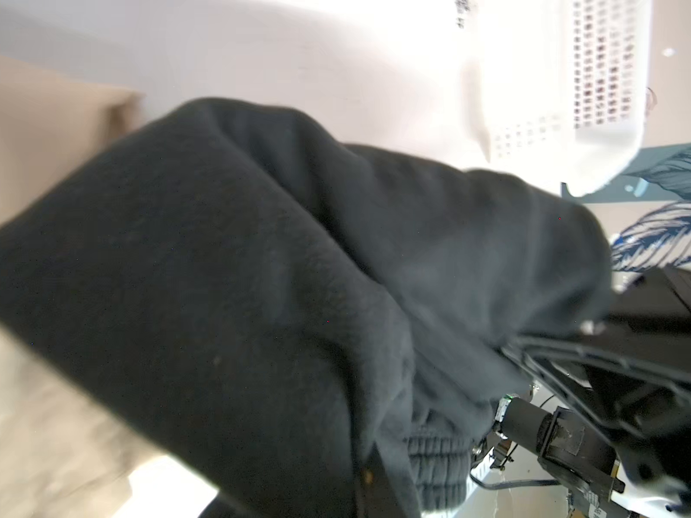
Q: What distance is point [572, 317] from the camera at, in cm? Return JSON.
A: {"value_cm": 13.8}
Q: If I drew a straight line from point [230, 462] to point [641, 284], how long would it be, in cm? Return JSON.
A: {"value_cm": 20.6}
Q: Okay, point [415, 112] versus point [465, 236]: which one's closer to the camera? Return JSON.
A: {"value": "point [465, 236]"}
Q: Where along the depth axis is point [641, 284], counting from the camera, in cm? Return JSON.
A: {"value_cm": 16.1}
Q: What depth would a depth sensor at the camera report for point [333, 75], in cm? Return JSON.
A: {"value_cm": 25.2}
